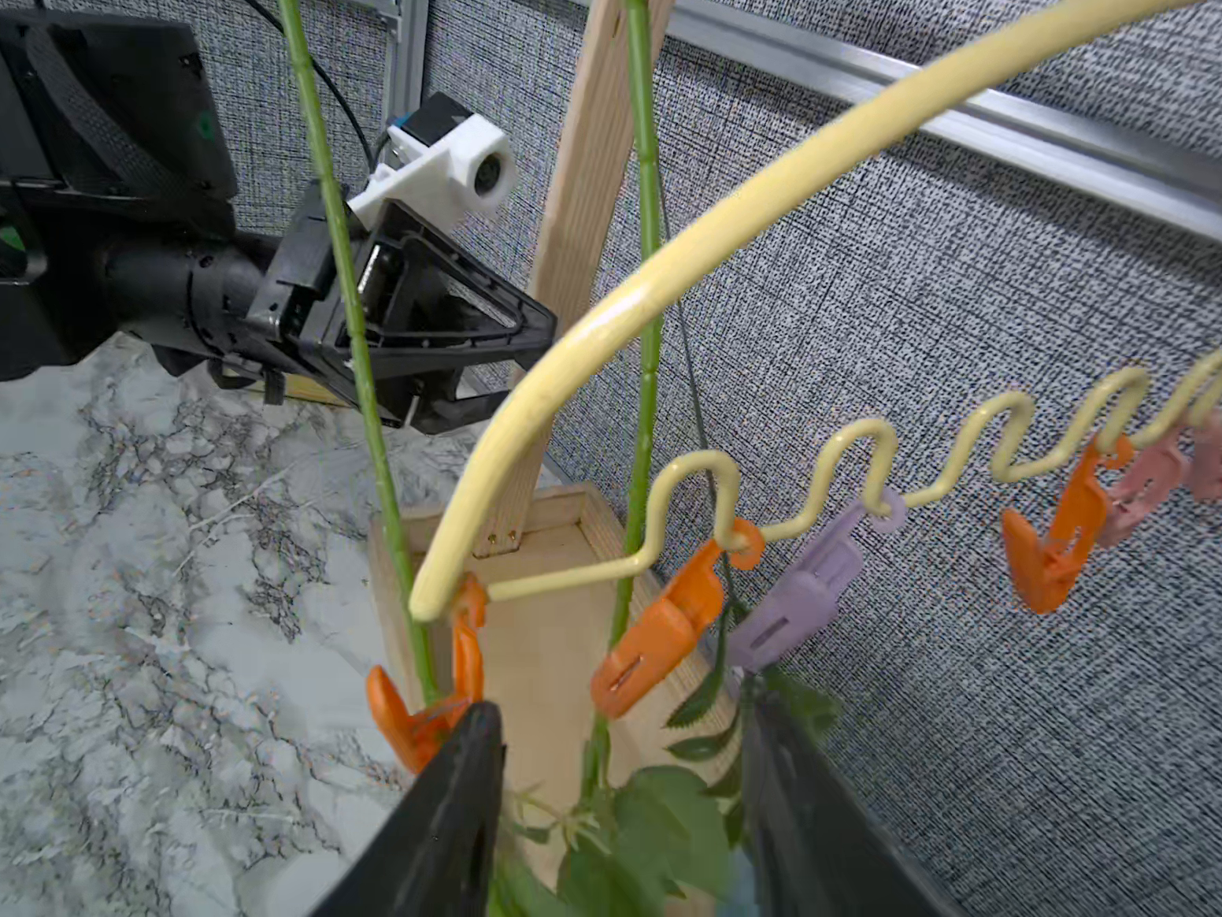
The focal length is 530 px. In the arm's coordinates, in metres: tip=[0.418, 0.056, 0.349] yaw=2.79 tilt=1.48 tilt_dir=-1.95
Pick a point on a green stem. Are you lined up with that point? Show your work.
Green stem: pixel (353, 306)
Where the gripper would land if it went straight down: below the picture
Offset right in the picture ≈ -0.103 m
Offset up in the picture ≈ 0.129 m
Picture right, in the arm's axes = (cos(yaw), sin(yaw)) = (cos(2.79), sin(2.79)) = (-0.939, 0.344)
Picture up, in the arm's axes = (-sin(yaw), cos(yaw)) = (-0.344, -0.939)
Move = offset right × picture right + offset up × picture up = -0.103 × (-0.939, 0.344) + 0.129 × (-0.344, -0.939) = (0.052, -0.157) m
Target = tip + move = (0.418, 0.056) + (0.052, -0.157) = (0.470, -0.101) m
Length of the move = √(0.052² + (-0.157)²) = 0.165 m
Lined up (within 0.02 m)? 0.165 ≥ 0.02, so no
